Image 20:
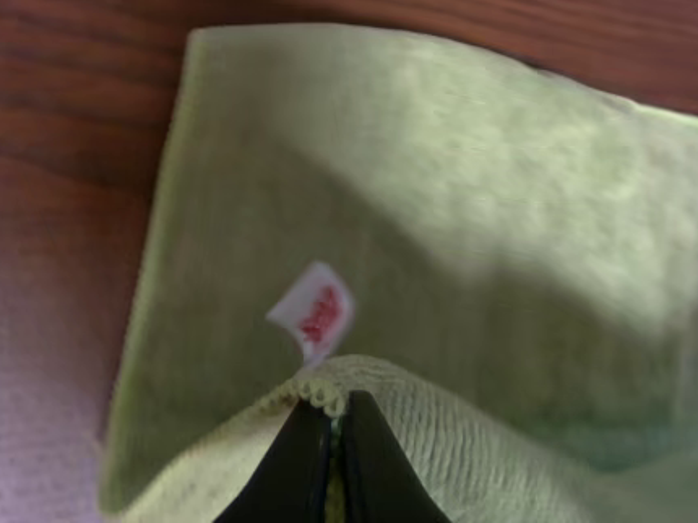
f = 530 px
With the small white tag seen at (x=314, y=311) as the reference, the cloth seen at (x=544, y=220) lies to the right in the picture.
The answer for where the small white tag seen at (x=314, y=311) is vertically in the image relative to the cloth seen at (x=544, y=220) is down.
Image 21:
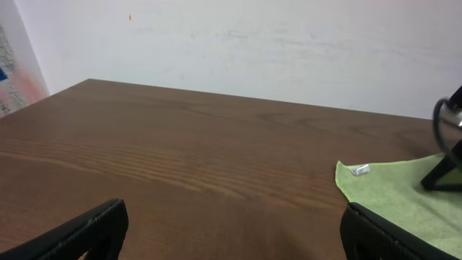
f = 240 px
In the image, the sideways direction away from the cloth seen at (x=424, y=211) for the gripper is left.
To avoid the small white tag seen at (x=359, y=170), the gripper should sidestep left.
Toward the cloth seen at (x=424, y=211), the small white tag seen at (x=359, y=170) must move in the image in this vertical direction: down.
